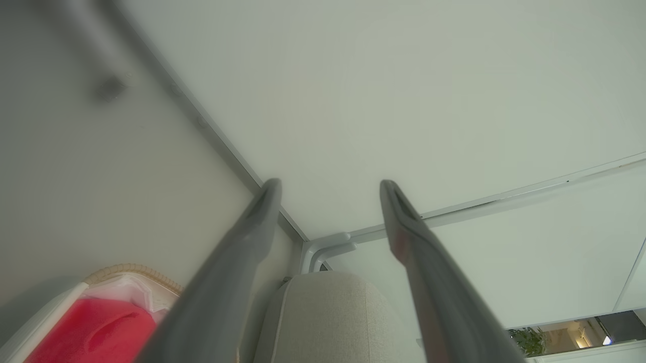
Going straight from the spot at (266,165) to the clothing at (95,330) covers 0.531 m.
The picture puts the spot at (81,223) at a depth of 0.399 m.
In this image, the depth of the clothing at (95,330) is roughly 0.261 m.
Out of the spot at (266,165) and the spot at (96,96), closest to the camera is the spot at (96,96).
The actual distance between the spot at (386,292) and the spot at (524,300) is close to 0.633 m.
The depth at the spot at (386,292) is 1.131 m.
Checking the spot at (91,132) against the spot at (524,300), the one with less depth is the spot at (91,132).
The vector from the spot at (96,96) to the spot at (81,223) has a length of 0.263 m.
